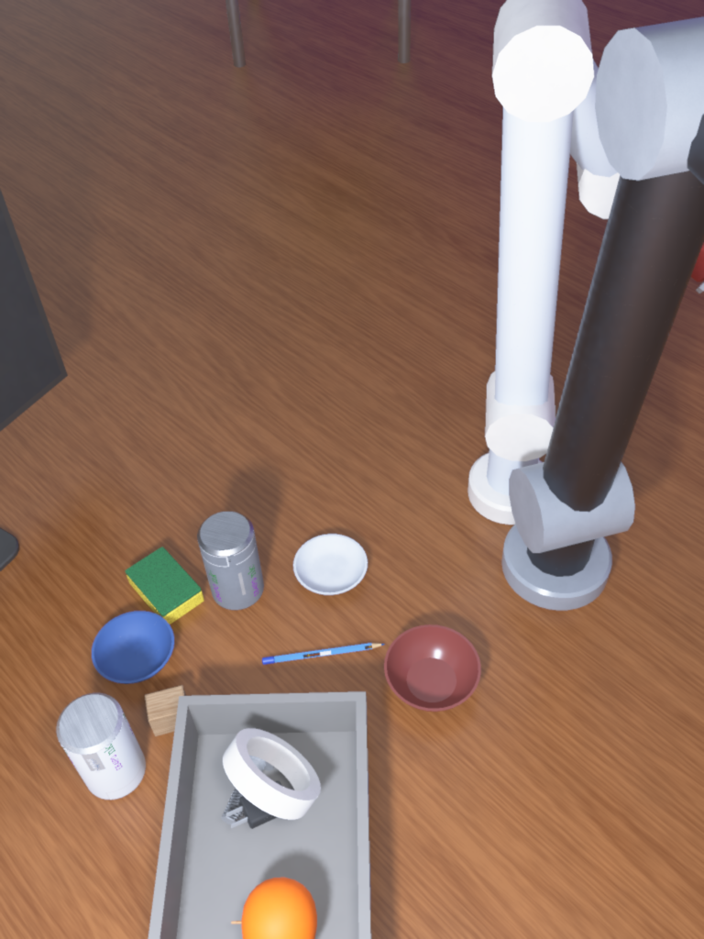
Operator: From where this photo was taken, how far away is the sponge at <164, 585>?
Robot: Approximately 1.133 m
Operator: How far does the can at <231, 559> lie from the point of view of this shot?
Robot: Approximately 1.056 m
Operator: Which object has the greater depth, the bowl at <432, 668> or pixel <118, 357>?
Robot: Pixel <118, 357>
